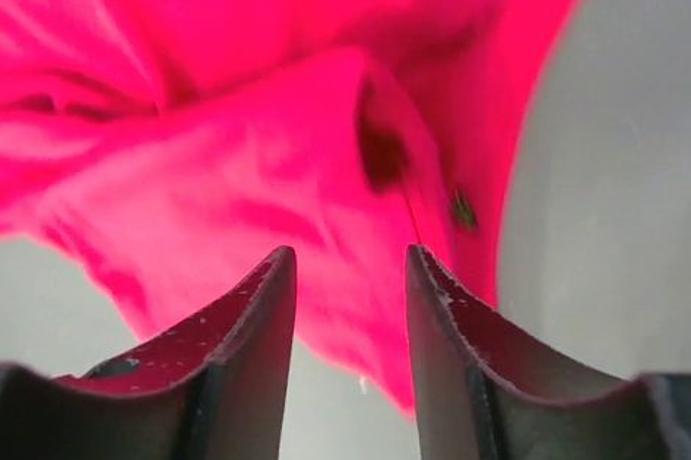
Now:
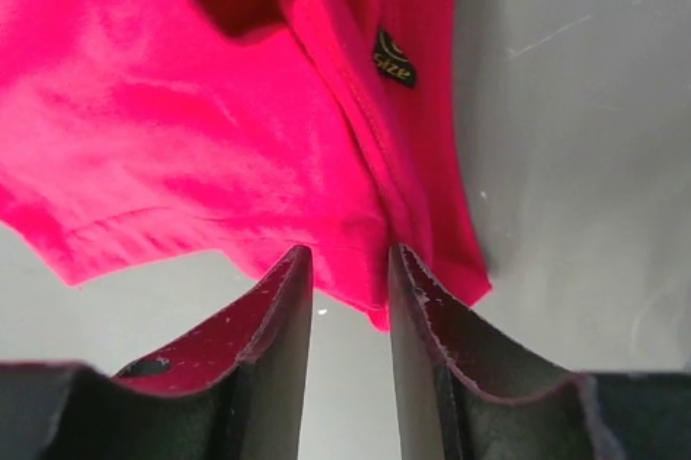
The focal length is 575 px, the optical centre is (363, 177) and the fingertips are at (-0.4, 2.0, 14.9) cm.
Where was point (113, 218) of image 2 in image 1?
[199, 290]
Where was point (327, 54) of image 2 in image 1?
[423, 204]
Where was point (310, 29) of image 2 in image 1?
[416, 187]
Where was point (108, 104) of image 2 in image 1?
[226, 211]
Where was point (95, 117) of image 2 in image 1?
[213, 219]
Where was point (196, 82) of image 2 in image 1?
[307, 206]
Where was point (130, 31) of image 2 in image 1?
[277, 168]
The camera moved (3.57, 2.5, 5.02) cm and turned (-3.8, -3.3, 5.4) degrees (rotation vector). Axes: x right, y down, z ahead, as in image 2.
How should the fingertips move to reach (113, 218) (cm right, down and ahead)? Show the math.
In image 1: (199, 290)
Lens distortion: small
With the camera's turn undone = (199, 290) rotated by (3.8, 3.3, -5.4) degrees = (245, 263)
Disparity in x = 245 - 113 = 132 px
Pixels from centre = 245 - 363 = -118 px
Depth = (focal length * move right - pixels from centre * move ahead) / disparity = (575 * 3.57 - (-118) * 5.02) / 132 = (2052.75 - (-592.36)) / 132 = 2645.11 / 132 = 20.0 cm
Right of the camera = (x - centre x) * depth / focal length = (113 - 363) * 20.0 / 575 = -8.7 cm
Down from the camera = (y - centre y) * depth / focal length = (218 - 177) * 20.0 / 575 = 1.4 cm
From the fingertips = (right, down, depth) - fingertips = (-8.7, 1.4, 20.0) - (-0.4, 2.0, 14.9) = (-8.3, -0.6, 5.1) cm
Between the fingers? no
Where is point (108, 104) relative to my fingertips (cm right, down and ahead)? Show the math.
In image 1: (226, 211)
Lens distortion: small
With the camera's turn undone = (226, 211) rotated by (3.8, 3.3, -5.4) degrees = (263, 184)
Disparity in x = 263 - 108 = 155 px
Pixels from centre = 263 - 363 = -100 px
Depth = (focal length * move right - pixels from centre * move ahead) / disparity = (575 * 3.57 - (-100) * 5.02) / 155 = (2052.75 - (-502)) / 155 = 2554.75 / 155 = 16.5 cm
Right of the camera = (x - centre x) * depth / focal length = (108 - 363) * 16.5 / 575 = -7.3 cm
Down from the camera = (y - centre y) * depth / focal length = (104 - 177) * 16.5 / 575 = -2.1 cm
From the fingertips = (right, down, depth) - fingertips = (-7.3, -2.1, 16.5) - (-0.4, 2.0, 14.9) = (-6.9, -4.1, 1.6) cm
Between the fingers? no
